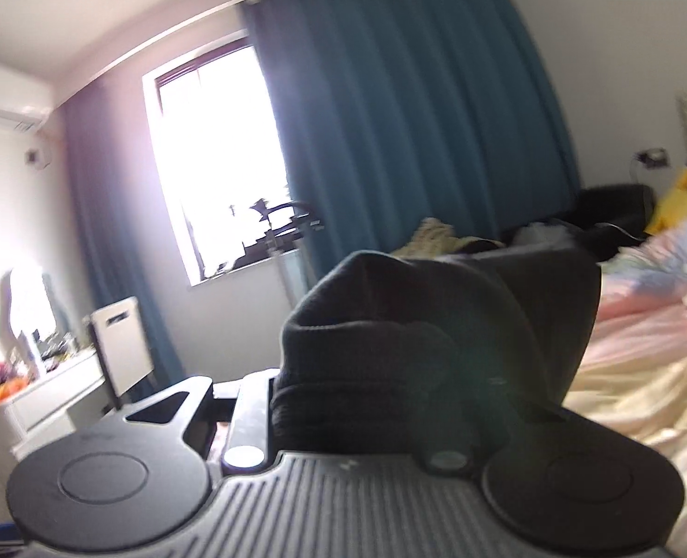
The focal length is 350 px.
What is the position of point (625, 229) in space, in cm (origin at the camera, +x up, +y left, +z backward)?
(19.4, -111.2, -102.1)

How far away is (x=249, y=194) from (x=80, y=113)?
1385 millimetres

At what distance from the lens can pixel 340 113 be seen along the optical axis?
164.5cm

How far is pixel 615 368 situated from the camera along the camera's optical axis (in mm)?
369

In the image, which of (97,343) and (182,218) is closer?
(97,343)

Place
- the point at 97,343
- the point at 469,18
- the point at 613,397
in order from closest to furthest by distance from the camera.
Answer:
the point at 613,397, the point at 97,343, the point at 469,18

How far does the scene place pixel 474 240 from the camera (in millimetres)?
1424

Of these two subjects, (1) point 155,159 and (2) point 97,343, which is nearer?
(2) point 97,343

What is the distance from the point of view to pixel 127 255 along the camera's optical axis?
5.807 ft

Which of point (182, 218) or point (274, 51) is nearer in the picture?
point (274, 51)

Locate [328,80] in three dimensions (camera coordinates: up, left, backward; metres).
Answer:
(1.041, 0.079, -1.609)

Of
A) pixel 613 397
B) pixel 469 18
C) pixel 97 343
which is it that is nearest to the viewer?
pixel 613 397

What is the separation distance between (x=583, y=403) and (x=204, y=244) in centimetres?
202.6

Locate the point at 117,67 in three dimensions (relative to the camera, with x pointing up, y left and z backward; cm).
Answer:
(142.8, 153.9, -164.5)

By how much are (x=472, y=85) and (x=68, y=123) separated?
254.8cm

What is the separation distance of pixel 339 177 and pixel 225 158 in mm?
717

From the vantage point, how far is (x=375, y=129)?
1.663 metres

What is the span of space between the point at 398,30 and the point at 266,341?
1900 millimetres

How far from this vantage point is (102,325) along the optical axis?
1.078 metres

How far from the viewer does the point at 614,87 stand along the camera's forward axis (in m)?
1.096

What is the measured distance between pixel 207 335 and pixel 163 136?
50.23 inches

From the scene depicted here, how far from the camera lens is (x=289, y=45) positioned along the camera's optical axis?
1573mm

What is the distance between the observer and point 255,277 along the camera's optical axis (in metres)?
1.852
